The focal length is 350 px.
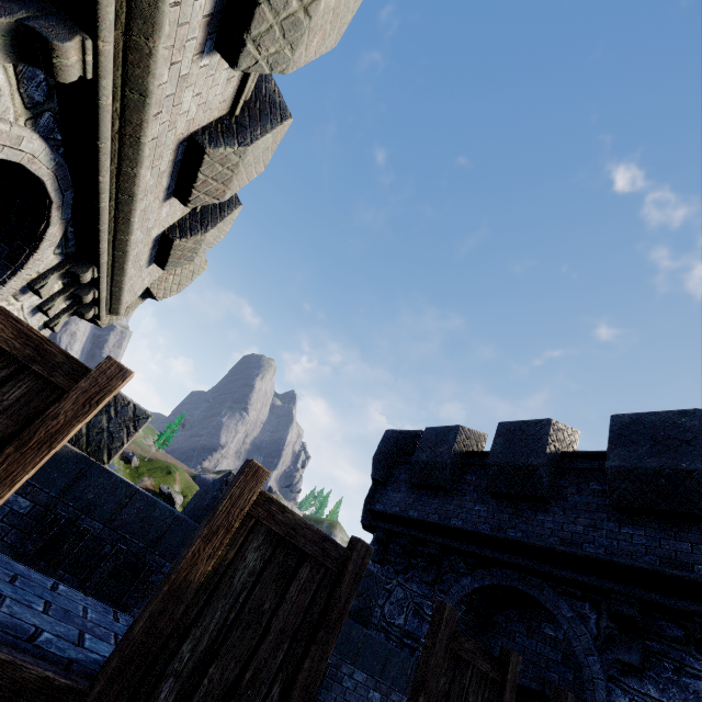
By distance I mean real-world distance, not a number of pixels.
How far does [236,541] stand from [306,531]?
1.52ft

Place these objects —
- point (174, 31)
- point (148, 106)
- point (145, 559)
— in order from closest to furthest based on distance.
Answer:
1. point (174, 31)
2. point (148, 106)
3. point (145, 559)

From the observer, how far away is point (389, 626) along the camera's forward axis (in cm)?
839

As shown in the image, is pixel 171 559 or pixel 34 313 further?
pixel 34 313

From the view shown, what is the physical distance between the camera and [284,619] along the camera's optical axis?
2.18m

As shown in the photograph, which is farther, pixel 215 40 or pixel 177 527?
pixel 177 527

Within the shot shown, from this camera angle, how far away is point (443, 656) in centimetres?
272

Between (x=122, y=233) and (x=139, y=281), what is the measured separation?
2.93m

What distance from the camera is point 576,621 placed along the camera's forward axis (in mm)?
5953

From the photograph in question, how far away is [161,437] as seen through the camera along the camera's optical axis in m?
64.6

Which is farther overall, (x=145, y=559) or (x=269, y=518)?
(x=145, y=559)

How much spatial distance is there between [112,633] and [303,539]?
1.34 m

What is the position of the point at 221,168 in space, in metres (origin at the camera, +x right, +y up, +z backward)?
(-1.88, 2.64, -5.07)

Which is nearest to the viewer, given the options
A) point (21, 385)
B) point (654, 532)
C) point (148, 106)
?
point (21, 385)

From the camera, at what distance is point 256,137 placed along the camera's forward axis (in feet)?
16.6

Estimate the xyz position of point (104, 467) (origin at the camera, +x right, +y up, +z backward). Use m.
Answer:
(-3.45, -1.64, -4.92)

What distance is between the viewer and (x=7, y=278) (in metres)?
4.63

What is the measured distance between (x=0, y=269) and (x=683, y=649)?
422 inches

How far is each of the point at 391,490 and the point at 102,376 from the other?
33.9 feet

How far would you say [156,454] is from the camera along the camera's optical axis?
256ft

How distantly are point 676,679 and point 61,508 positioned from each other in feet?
28.2

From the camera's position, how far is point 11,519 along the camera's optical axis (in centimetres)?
429

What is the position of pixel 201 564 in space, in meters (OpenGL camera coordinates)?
(-0.83, -1.19, -1.95)
